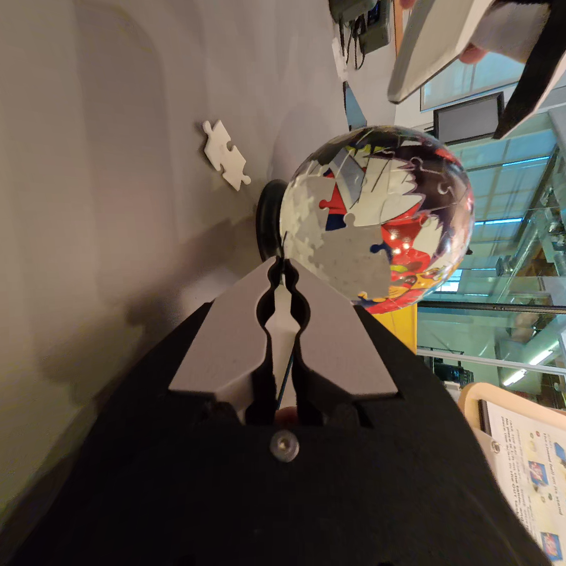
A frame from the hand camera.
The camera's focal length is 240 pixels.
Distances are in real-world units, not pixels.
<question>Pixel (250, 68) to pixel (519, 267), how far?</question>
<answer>6.413m</answer>
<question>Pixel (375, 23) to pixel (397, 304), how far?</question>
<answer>0.633m</answer>
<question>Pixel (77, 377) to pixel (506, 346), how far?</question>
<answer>6.056m</answer>
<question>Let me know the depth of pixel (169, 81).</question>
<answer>0.113m</answer>
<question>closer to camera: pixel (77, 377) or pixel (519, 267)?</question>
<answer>pixel (77, 377)</answer>
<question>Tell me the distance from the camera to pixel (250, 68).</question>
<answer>0.167m</answer>
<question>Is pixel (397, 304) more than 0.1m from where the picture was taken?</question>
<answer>yep</answer>
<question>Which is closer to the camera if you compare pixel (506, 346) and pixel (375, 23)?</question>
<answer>pixel (375, 23)</answer>
